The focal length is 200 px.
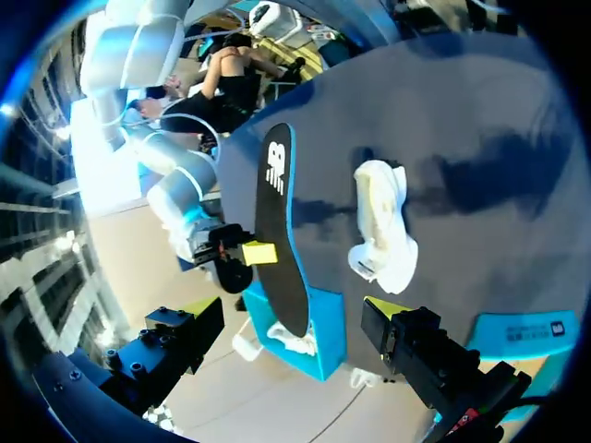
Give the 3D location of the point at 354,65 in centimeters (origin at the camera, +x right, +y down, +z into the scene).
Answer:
(15.0, -39.7, 34.7)

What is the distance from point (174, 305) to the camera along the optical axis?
2.04 meters

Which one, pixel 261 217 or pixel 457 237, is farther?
pixel 457 237

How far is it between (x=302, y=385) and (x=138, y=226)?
238.8 cm

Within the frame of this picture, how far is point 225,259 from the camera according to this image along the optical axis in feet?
0.91

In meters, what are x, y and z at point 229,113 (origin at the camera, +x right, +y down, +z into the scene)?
(-0.427, -0.750, 1.094)

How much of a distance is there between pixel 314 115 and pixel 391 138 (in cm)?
22.6

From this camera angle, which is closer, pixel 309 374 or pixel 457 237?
pixel 457 237

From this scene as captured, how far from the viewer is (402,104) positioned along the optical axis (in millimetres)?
310

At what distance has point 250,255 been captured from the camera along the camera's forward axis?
224 millimetres

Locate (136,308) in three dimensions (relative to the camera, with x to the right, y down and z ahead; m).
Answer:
(-1.925, 1.013, 1.643)

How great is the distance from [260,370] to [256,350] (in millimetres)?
517

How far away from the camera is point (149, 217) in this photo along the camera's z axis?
1684mm

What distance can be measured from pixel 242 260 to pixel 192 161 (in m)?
0.29

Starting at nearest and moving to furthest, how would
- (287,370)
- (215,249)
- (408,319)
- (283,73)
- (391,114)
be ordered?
(408,319) → (215,249) → (391,114) → (283,73) → (287,370)

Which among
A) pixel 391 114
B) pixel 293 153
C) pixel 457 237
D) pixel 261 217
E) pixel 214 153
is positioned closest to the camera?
pixel 293 153

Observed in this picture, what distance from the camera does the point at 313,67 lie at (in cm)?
118.8

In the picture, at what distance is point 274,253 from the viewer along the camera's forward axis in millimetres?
217

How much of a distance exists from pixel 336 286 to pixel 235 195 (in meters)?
0.60

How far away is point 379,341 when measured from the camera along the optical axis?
2.98 inches

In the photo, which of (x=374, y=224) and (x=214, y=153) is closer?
(x=374, y=224)

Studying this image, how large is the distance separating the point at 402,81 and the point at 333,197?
346 mm

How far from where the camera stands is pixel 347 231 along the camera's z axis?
49.2 centimetres
